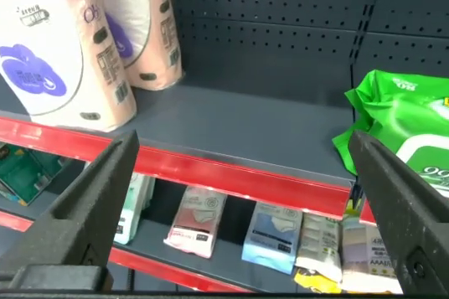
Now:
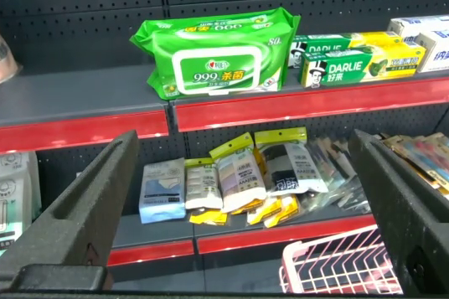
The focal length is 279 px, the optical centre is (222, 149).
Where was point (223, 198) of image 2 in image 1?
[343, 270]
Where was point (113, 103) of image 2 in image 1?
[283, 157]
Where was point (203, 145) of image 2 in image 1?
hidden
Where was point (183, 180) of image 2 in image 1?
[299, 227]
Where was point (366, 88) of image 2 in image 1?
out of view
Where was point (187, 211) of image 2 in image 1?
[294, 267]
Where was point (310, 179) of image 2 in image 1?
out of view
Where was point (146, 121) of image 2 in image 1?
[316, 194]
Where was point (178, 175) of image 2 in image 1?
[295, 219]
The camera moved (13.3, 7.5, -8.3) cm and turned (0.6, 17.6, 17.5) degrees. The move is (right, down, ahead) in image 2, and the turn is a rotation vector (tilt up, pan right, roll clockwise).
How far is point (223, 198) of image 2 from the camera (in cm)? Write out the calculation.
Match in image 1: (343, 270)
Lens distortion: small
Without the rotation = (343, 270) rotated by (-0.6, -17.6, -17.5) degrees = (280, 236)
Shift in x = 280 − 223 = 57 px
Pixels from centre = 280 − 222 = 58 px
Depth = (focal length × move right − pixels from centre × move ahead) / shift = (279 × 13.3 − 58 × (-8.3)) / 57 = (3710.7 − (-481.4)) / 57 = 4192.1 / 57 = 73.5 cm
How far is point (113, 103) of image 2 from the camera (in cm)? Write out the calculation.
Match in image 1: (283, 157)
Lens distortion: small
Without the rotation = (283, 157) rotated by (-0.6, -17.6, -17.5) degrees = (198, 154)
Shift in x = 198 − 113 = 85 px
Pixels from centre = 198 − 222 = -24 px
Depth = (focal length × move right − pixels from centre × move ahead) / shift = (279 × 13.3 − (-24) × (-8.3)) / 85 = (3710.7 − 199.2) / 85 = 3511.5 / 85 = 41.3 cm
